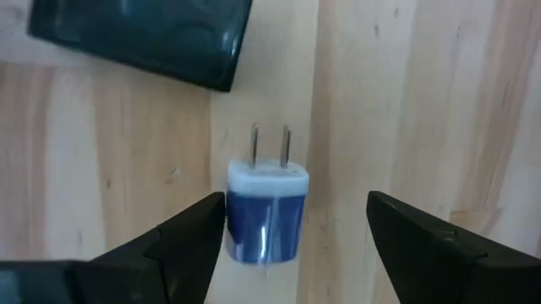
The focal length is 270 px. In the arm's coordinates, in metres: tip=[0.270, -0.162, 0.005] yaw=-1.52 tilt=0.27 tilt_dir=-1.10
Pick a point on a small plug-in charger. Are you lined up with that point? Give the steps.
Small plug-in charger: pixel (267, 191)
Going straight down, the gripper lands at: (298, 202)
Error right in the picture ≈ -0.014 m
Error up in the picture ≈ 0.009 m
Picture right, in the arm's axes = (cos(yaw), sin(yaw)) = (cos(-1.52), sin(-1.52)) = (0.051, -0.999)
Picture up, in the arm's axes = (-sin(yaw), cos(yaw)) = (0.999, 0.051)
Move = error right × picture right + error up × picture up = -0.014 × (0.051, -0.999) + 0.009 × (0.999, 0.051) = (0.008, 0.014) m
Target = tip + move = (0.270, -0.162) + (0.008, 0.014) = (0.278, -0.148) m
Distance to move = √(0.008² + 0.014²) = 0.016 m
Lined up (within 0.02 m)? 0.016 < 0.02, so yes
